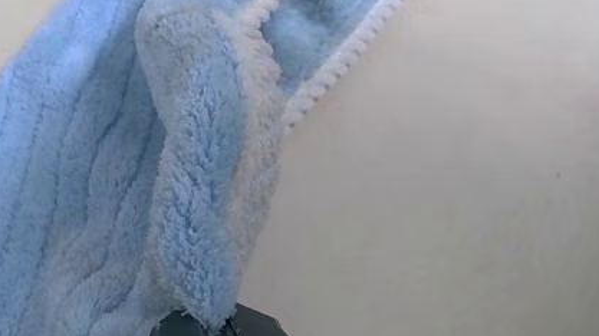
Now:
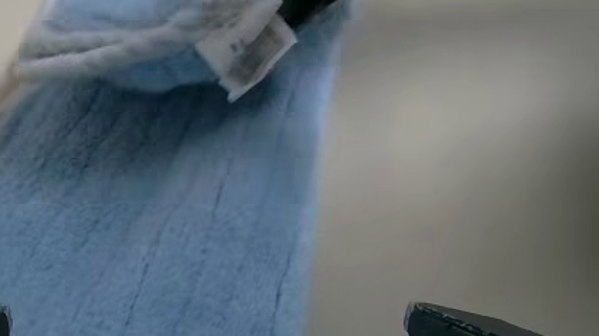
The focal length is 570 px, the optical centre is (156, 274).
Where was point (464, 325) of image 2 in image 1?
on the gripper
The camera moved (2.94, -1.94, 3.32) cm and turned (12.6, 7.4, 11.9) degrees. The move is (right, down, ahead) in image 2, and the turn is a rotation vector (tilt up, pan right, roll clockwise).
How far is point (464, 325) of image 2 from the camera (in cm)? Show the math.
Same point in image 1: it moves with the camera, so can't triangulate
Depth by eye: about 8.3 cm
